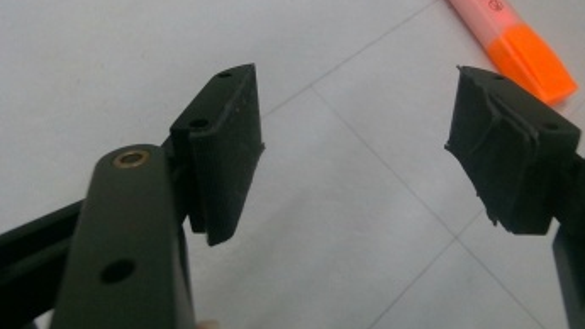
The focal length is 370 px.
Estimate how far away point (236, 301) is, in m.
0.13
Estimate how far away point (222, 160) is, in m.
0.08
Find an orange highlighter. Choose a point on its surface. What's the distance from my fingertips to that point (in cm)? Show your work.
Where the fingertips would meet: at (348, 113), depth: about 10.8 cm
Orange highlighter: at (523, 56), depth: about 17.5 cm
Ahead = object depth - fingertip depth = 17.5 - 10.8 = 6.7 cm
Right of the fingertips: about 8.6 cm
Down from the fingertips: about -3.0 cm
Straight-line distance = sqrt(ahead^2 + right^2 + down^2) = sqrt(6.7^2 + 8.6^2 + (-3.0)^2) = 11.3 cm
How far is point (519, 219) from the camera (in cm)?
8.3
